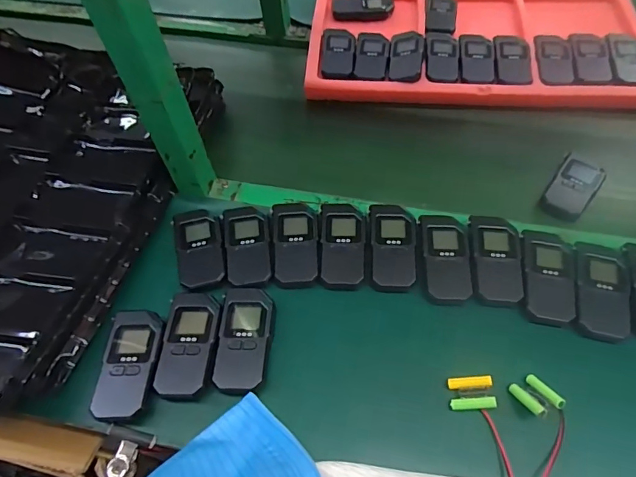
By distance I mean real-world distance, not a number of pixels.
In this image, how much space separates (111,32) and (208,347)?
320mm

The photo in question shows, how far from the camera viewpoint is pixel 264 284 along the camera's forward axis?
0.505 metres

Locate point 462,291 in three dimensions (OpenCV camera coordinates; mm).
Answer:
(167, 61, 482)

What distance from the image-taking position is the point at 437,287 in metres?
0.487

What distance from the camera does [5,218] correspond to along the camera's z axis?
1.820ft

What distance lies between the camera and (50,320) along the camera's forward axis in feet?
1.489

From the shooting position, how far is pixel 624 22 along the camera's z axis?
72.7 centimetres

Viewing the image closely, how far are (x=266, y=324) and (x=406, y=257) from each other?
183 millimetres

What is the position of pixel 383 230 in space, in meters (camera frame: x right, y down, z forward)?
(0.083, -0.009, 0.530)

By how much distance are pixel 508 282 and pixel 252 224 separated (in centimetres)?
31.8

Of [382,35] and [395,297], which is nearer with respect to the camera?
[395,297]

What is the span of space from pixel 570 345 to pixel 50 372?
0.546 metres

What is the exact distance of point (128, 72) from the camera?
0.445 m

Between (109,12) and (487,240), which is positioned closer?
(109,12)

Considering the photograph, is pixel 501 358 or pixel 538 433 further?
pixel 501 358

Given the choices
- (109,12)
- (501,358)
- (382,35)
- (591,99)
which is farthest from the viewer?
(382,35)

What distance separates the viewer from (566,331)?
1.490 ft

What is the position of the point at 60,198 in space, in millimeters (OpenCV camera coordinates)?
(-338, -53, 586)

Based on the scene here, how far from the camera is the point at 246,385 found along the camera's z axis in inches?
17.26

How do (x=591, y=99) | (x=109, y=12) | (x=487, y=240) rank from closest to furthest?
(x=109, y=12)
(x=487, y=240)
(x=591, y=99)

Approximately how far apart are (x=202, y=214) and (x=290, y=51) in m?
0.458

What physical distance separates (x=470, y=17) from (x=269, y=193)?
504 mm

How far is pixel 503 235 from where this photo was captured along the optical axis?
0.516m
